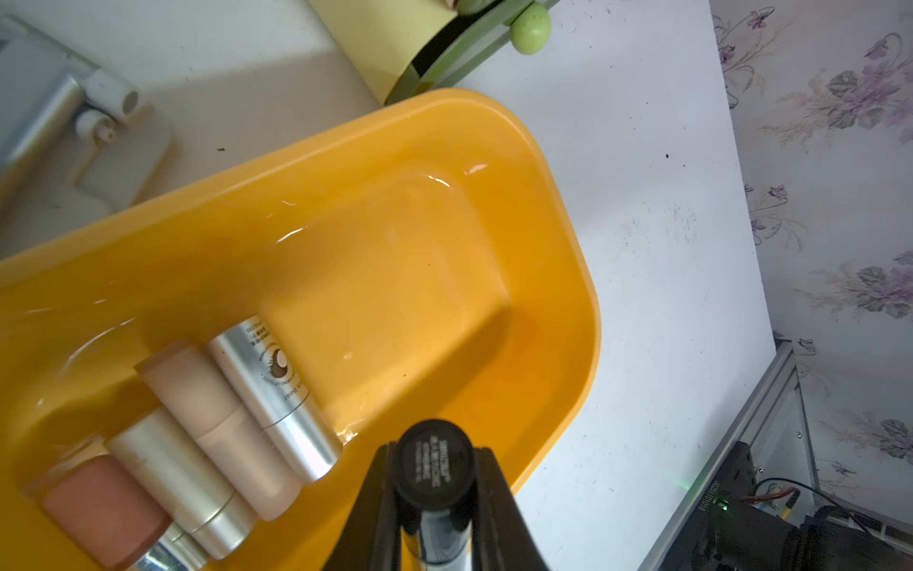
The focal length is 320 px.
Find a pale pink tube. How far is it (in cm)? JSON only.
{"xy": [185, 379], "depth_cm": 12.9}
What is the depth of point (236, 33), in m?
0.153
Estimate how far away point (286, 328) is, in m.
0.160
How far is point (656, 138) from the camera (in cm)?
33.4
